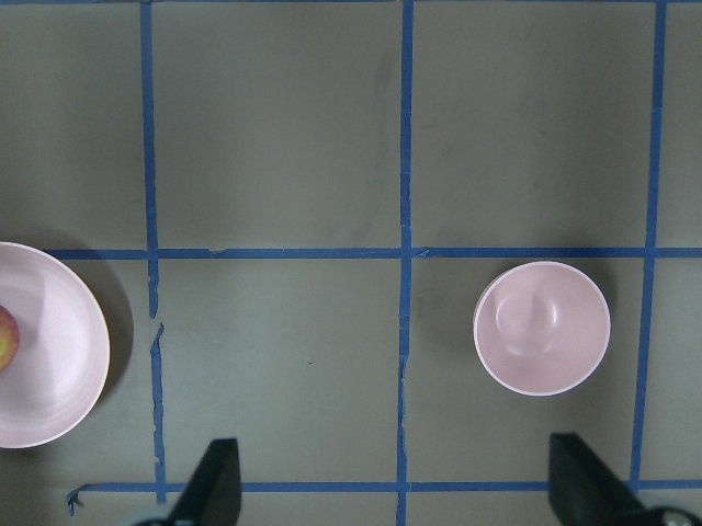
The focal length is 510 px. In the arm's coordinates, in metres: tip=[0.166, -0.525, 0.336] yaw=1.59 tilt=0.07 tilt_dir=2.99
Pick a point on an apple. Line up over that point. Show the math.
Apple: at (8, 323)
Spot straight below the gripper: (365, 311)
Error right in the picture: about -0.325 m
Error up in the picture: about 0.000 m
Picture right, in the arm's axes = (cos(yaw), sin(yaw)) = (cos(1.59), sin(1.59)) = (-0.019, 1.000)
Picture up, in the arm's axes = (-sin(yaw), cos(yaw)) = (-1.000, -0.019)
Move = error right * picture right + error up * picture up = -0.325 * (-0.019, 1.000) + 0.000 * (-1.000, -0.019) = (0.006, -0.325) m
New position = tip + move = (0.166, -0.525) + (0.006, -0.325) = (0.172, -0.850) m
Length of the move = sqrt(0.006^2 + (-0.325)^2) = 0.325 m
Lined up before the move (within 0.02 m)? 0.325 >= 0.02, so no
